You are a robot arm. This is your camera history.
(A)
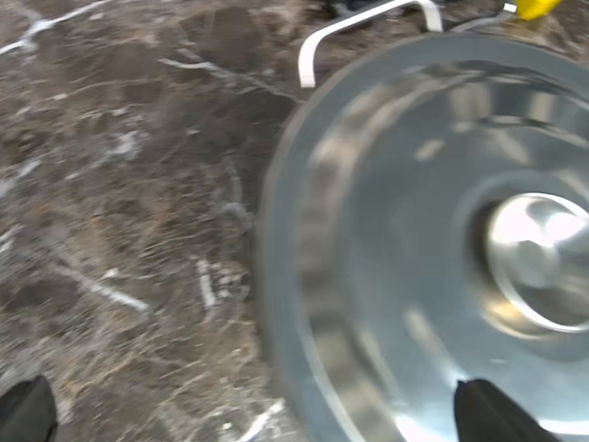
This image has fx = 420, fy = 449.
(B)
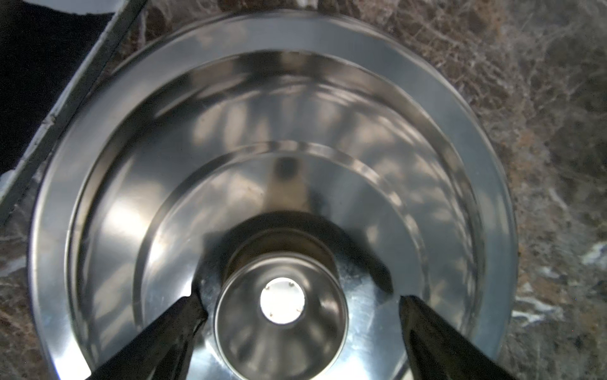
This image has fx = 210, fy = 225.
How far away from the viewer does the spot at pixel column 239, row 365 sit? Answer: 90 mm.
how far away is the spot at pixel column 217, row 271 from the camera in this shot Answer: 108 mm.
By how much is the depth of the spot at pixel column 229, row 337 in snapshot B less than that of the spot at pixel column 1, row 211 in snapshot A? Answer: 254 mm.
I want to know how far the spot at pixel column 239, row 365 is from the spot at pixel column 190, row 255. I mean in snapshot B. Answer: 52 mm.
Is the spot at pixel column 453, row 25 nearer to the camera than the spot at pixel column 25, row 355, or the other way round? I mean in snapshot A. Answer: The spot at pixel column 25, row 355.
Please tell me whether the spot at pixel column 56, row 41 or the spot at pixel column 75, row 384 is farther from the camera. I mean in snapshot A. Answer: The spot at pixel column 56, row 41.
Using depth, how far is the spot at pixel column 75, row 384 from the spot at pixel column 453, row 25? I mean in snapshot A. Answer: 485 mm.
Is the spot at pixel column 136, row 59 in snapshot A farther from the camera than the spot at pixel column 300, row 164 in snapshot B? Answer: Yes.
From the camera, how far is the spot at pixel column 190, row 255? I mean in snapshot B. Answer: 108 mm.
